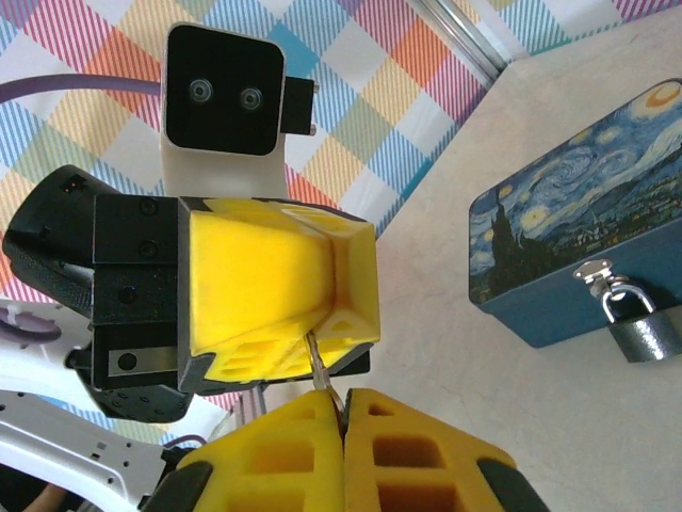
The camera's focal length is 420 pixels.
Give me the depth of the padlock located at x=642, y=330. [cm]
It's roughly 25.3 centimetres from the lens.

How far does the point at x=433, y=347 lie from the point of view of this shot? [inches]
Approximately 17.1 inches.

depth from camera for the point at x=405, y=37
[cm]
I'd estimate 74.1 centimetres.

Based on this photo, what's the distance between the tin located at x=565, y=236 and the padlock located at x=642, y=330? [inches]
Straight line: 2.8 inches.

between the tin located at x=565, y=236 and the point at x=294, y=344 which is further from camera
I'd go with the tin located at x=565, y=236.

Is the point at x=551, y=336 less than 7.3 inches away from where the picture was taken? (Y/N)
N

